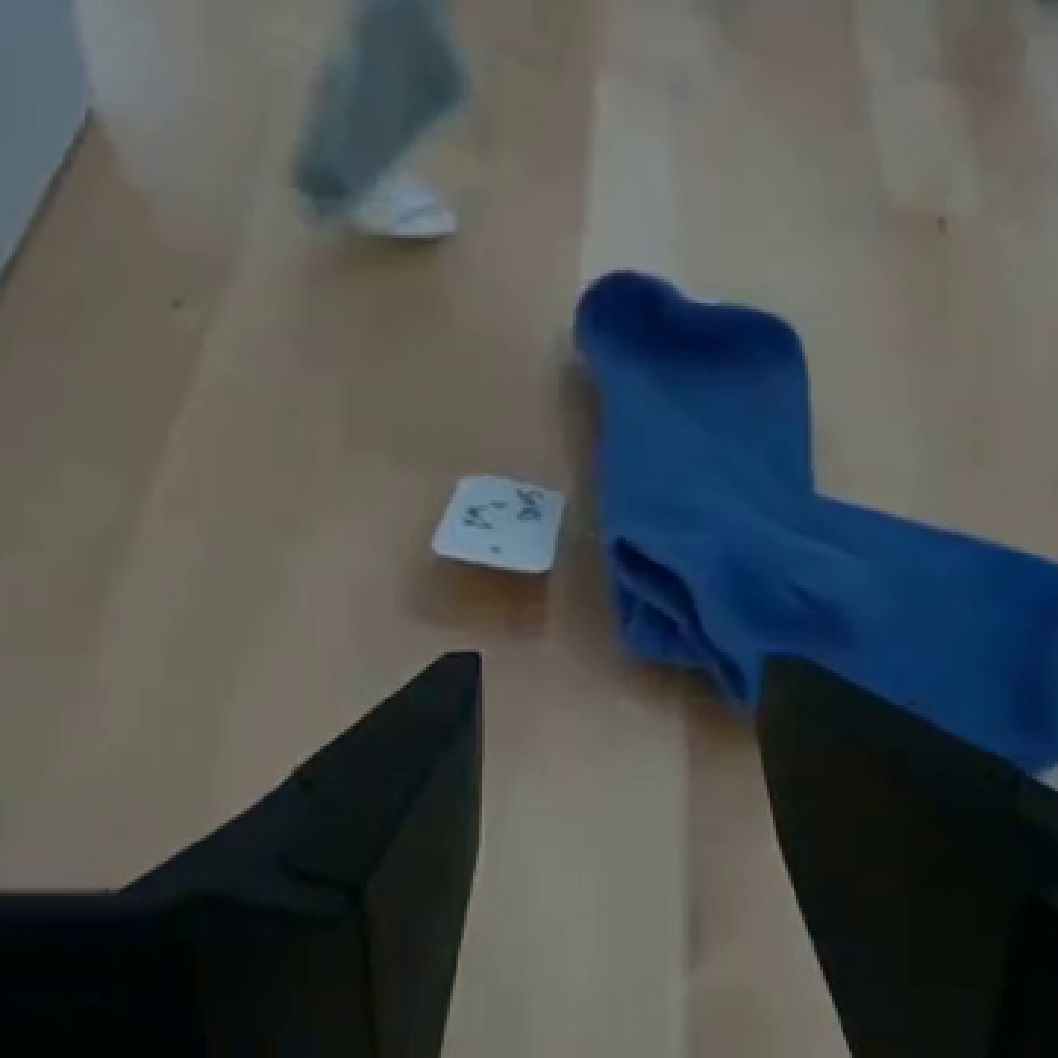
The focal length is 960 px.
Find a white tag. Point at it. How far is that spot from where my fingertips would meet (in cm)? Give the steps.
Where the fingertips would meet: at (628, 704), depth ~ 11.0 cm
White tag: at (504, 518), depth ~ 29.1 cm
Ahead = object depth - fingertip depth = 29.1 - 11.0 = 18.1 cm
Right of the fingertips ~ -2.1 cm
Down from the fingertips ~ -2.5 cm
Distance = sqrt(ahead**2 + right**2 + down**2) = sqrt(18.1**2 + (-2.1)**2 + (-2.5)**2) = 18.4 cm
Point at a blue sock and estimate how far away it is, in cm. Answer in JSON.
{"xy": [762, 571], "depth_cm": 28.4}
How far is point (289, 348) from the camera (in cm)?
33.4
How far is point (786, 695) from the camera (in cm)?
9.9
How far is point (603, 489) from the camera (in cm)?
29.6
